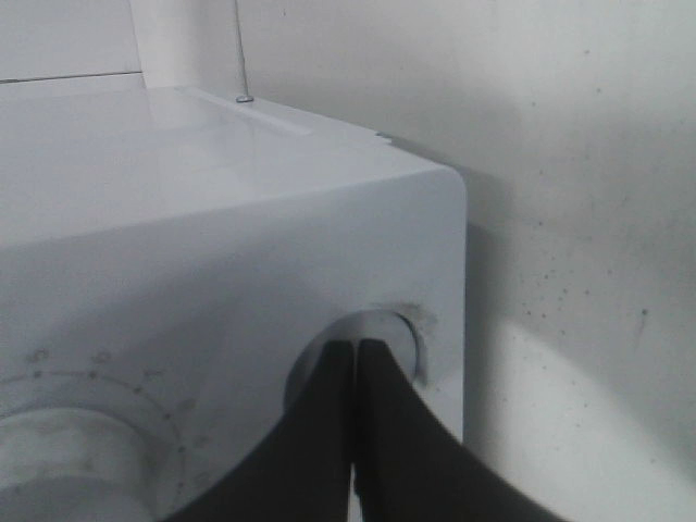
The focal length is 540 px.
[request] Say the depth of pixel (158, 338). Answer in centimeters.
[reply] 9.8 cm
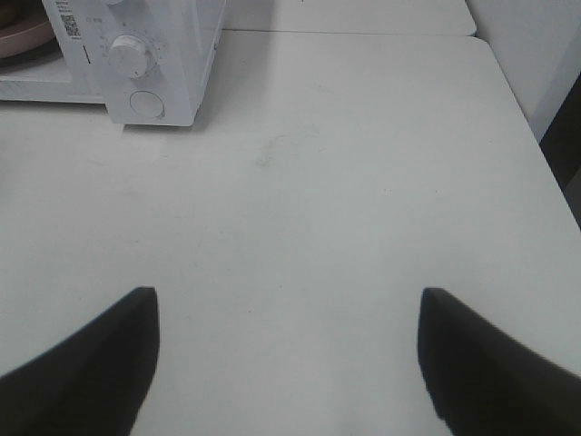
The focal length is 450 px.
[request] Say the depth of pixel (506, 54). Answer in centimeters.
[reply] 64.3 cm
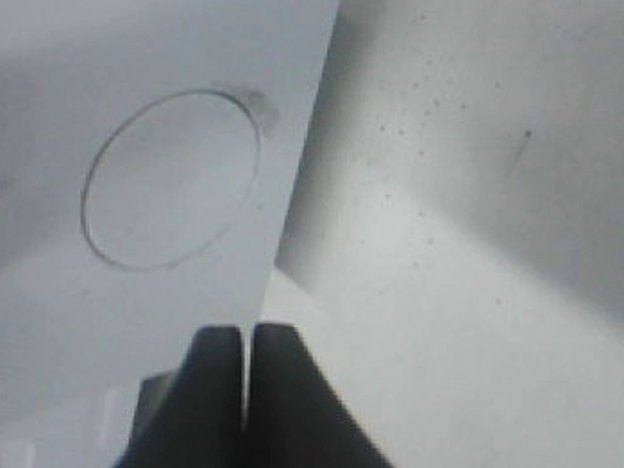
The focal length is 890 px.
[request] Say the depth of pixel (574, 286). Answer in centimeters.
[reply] 15.0 cm
